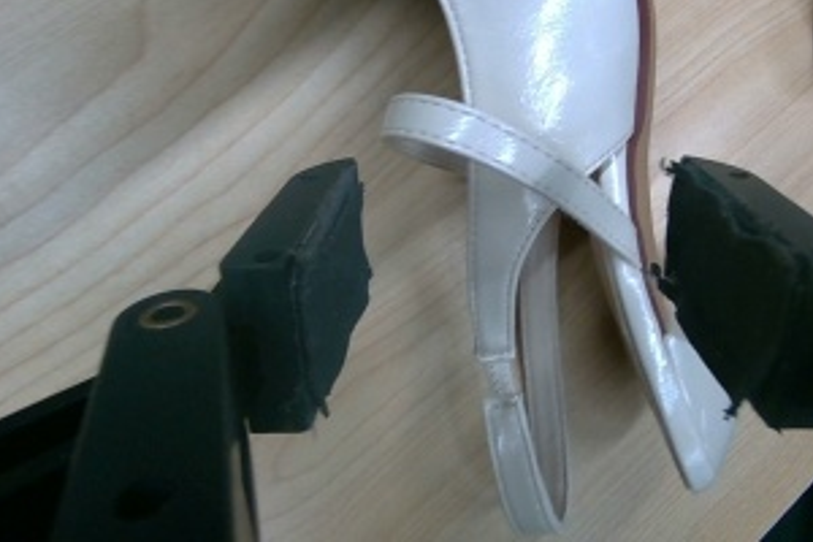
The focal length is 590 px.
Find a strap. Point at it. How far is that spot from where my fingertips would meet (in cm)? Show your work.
Where the fingertips would meet: at (503, 191), depth ≈ 10.8 cm
Strap: at (434, 123), depth ≈ 11.3 cm
Ahead = object depth - fingertip depth = 11.3 - 10.8 = 0.5 cm
Right of the fingertips ≈ -1.3 cm
Down from the fingertips ≈ -1.3 cm
Distance = √(ahead² + right² + down²) = √(0.5² + (-1.3)² + (-1.3)²) = 1.9 cm
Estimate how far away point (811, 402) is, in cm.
8.0
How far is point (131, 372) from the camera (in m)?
0.063
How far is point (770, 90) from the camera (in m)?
0.211
